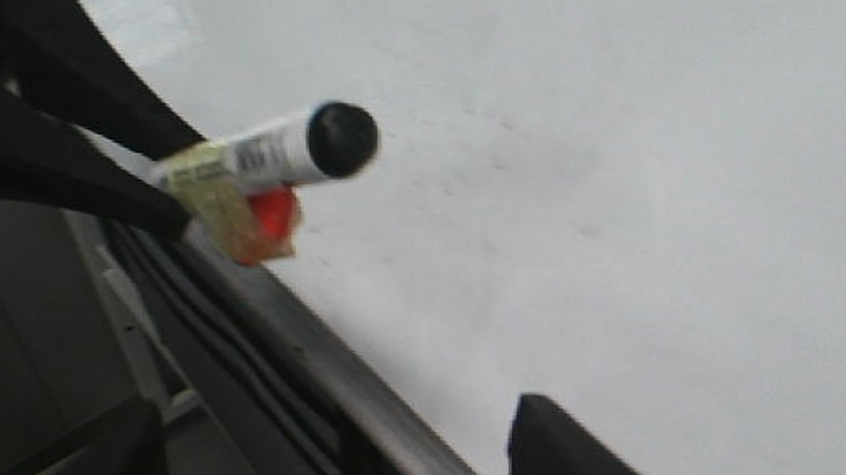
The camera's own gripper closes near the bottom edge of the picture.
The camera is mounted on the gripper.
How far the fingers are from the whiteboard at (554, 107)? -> The fingertips are 0.190 meters from the whiteboard at (554, 107).
